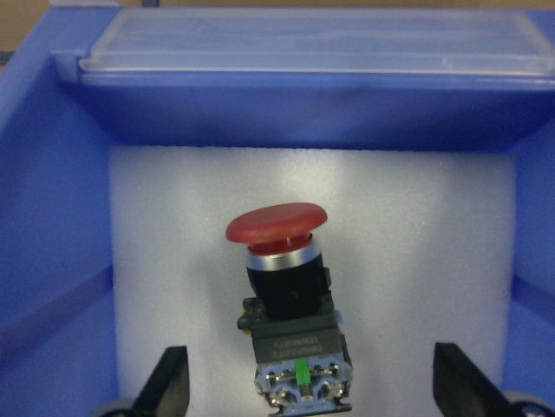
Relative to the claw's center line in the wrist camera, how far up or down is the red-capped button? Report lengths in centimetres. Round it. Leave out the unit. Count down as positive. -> -5
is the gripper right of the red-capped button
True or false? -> True
